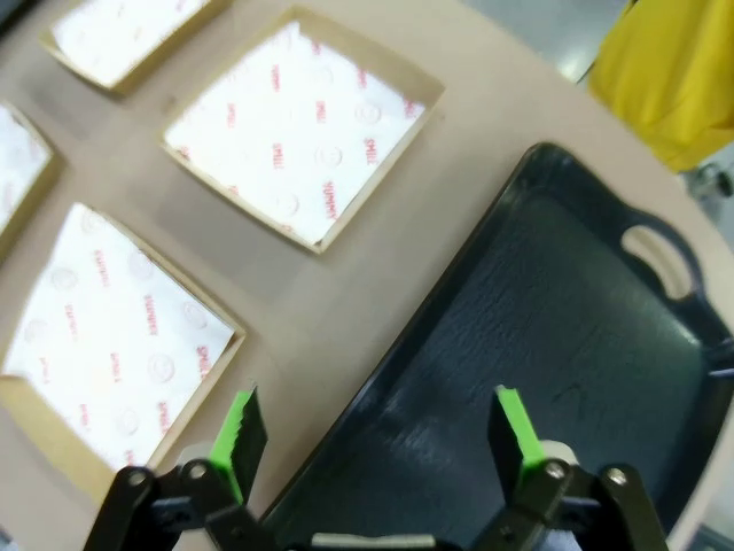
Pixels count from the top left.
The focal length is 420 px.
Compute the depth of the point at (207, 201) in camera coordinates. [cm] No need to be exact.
Estimated at 25 cm.

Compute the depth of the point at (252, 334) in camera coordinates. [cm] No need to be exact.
Estimated at 24 cm.

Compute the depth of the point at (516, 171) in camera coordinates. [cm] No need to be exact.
Estimated at 25 cm.

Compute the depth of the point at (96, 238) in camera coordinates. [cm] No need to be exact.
Estimated at 21 cm.

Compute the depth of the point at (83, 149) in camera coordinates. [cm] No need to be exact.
Estimated at 24 cm.

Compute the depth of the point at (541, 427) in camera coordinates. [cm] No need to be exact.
Estimated at 25 cm.

